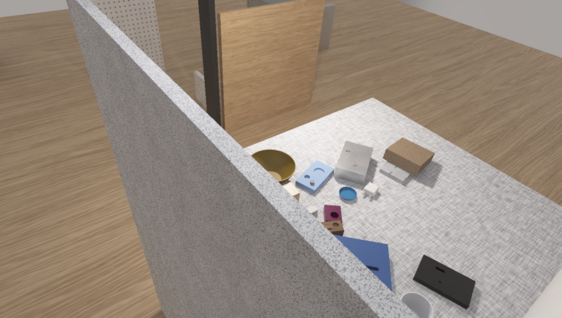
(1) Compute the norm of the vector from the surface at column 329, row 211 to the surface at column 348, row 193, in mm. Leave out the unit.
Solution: 125
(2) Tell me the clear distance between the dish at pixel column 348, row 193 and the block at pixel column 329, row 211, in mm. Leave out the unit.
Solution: 47
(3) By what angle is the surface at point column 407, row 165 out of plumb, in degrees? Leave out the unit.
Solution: 8
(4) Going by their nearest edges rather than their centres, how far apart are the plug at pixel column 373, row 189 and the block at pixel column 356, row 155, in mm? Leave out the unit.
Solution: 14
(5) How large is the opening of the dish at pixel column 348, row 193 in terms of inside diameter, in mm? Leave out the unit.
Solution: 54
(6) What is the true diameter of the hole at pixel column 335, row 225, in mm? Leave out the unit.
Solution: 18
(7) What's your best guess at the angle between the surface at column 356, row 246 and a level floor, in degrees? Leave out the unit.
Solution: 0
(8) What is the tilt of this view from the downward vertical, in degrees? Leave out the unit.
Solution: 50
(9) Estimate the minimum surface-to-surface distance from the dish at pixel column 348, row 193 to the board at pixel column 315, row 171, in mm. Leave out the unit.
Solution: 58
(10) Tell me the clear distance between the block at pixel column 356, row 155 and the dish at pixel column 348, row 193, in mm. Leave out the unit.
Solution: 39
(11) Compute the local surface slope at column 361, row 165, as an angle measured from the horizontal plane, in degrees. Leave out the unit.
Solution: 1
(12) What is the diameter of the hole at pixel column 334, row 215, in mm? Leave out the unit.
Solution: 24
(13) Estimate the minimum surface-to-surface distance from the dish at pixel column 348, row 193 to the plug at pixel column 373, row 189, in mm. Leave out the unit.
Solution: 18
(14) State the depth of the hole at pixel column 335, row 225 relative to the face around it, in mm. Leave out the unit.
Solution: 7
